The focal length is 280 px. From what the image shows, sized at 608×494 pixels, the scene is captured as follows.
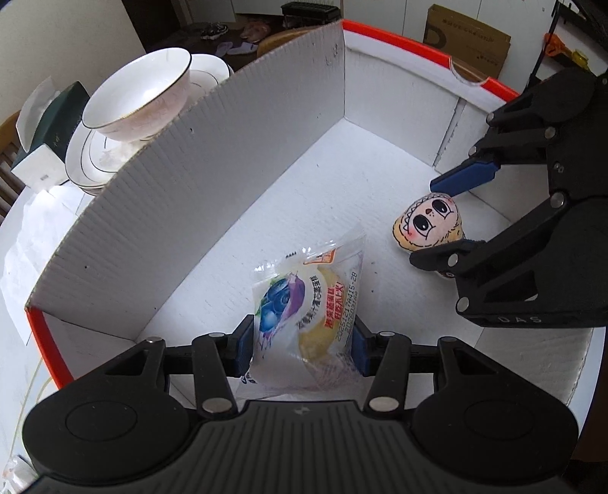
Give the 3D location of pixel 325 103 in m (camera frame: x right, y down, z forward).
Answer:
(0.021, -0.127, 0.217)

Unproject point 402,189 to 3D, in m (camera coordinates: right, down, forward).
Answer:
(0.084, -0.053, 0.220)

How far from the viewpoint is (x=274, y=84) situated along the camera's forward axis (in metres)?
0.161

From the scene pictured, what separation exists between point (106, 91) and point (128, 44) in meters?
0.963

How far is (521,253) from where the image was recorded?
0.091m

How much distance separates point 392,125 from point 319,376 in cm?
20.8

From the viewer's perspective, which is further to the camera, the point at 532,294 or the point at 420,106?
the point at 420,106

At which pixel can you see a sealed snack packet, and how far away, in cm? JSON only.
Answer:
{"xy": [304, 304], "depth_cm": 12.7}

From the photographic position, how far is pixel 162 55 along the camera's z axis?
0.685 ft

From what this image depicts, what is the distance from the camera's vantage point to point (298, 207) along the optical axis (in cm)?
22.0

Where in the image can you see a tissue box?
(49, 129)

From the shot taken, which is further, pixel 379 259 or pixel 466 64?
pixel 466 64

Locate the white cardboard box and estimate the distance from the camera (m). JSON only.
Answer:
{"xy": [213, 198], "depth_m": 0.183}

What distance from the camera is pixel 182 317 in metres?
0.194

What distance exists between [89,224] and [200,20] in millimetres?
2981

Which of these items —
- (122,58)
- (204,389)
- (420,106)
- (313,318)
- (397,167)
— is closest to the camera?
(204,389)

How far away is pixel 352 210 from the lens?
0.216m

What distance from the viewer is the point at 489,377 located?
61 millimetres

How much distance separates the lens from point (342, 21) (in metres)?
0.158

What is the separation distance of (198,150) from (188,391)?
0.517 ft
